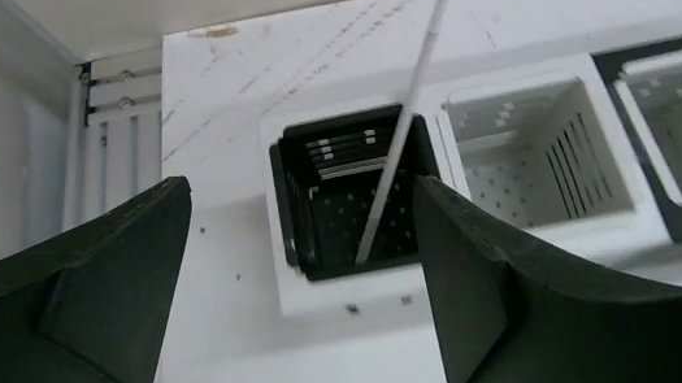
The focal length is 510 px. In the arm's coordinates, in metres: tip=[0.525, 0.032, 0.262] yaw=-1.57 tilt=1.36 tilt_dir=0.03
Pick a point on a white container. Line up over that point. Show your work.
White container: at (673, 95)
Spot straight below the gripper: (338, 266)
Offset right in the picture ≈ 0.204 m
Offset up in the picture ≈ 0.105 m
Picture right, in the arm's axes = (cos(yaw), sin(yaw)) = (cos(-1.57), sin(-1.57)) = (0.001, -1.000)
Picture up, in the arm's axes = (-sin(yaw), cos(yaw)) = (1.000, 0.001)
Move = offset right × picture right + offset up × picture up = 0.204 × (0.001, -1.000) + 0.105 × (1.000, 0.001) = (0.105, -0.204) m
New position = tip + move = (0.525, 0.032) + (0.105, -0.204) = (0.630, -0.172) m
Distance to move = √(0.105² + (-0.204)²) = 0.229 m
Lined up before moving (within 0.02 m)? 0.229 ≥ 0.02, so no
